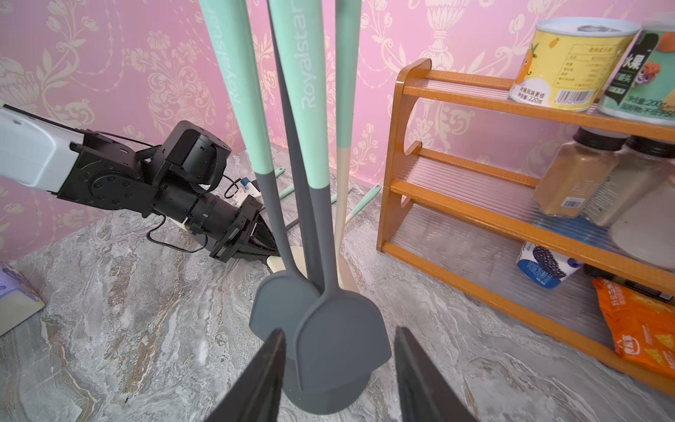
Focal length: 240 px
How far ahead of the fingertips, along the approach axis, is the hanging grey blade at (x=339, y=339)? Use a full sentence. The axial distance from the jaws to the hanging grey blade at (x=339, y=339) is 86 mm.
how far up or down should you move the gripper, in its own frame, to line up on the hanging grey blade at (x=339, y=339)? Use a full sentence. The up/down move of the end effector in its own frame that lines it up with the hanging grey blade at (x=339, y=339) is 117 mm down.
